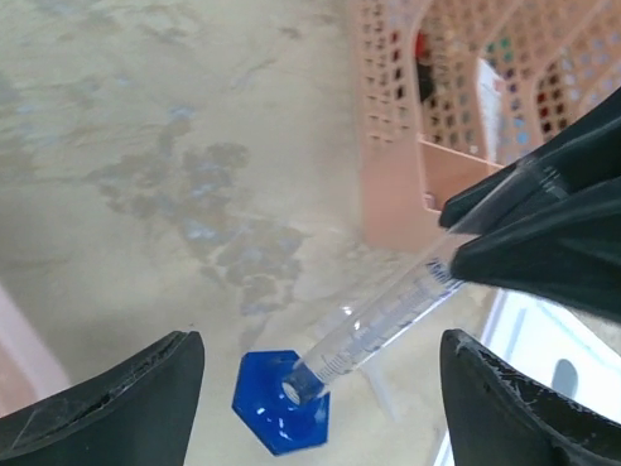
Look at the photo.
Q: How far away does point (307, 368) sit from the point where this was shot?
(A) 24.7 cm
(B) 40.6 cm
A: A
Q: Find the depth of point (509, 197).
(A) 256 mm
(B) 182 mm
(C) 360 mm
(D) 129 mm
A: B
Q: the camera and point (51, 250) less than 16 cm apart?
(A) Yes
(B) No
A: B
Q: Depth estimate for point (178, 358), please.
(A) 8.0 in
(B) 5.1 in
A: B
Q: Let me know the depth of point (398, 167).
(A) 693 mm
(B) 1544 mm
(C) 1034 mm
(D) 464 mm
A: D
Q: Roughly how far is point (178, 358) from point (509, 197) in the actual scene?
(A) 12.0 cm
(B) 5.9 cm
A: A
